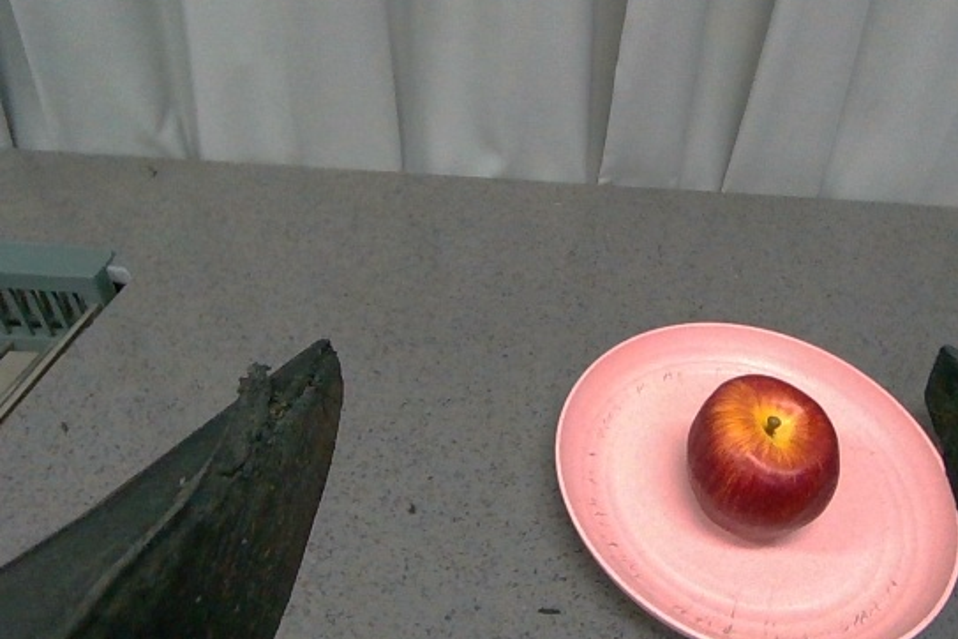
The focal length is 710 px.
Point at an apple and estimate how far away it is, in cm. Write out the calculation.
Pixel: (763, 443)
Edge pixels: (763, 375), (763, 539)
Apparent span = 539 - 375 = 164 px
Physical span ≈ 8.3 cm
Depth = focal length × physical span / apparent span = 710 × 8.3 / 164 = 35.9 cm
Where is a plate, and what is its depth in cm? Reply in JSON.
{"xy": [860, 579], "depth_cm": 36.5}
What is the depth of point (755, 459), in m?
0.34
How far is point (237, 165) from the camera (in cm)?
69.5
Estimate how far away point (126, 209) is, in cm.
62.1
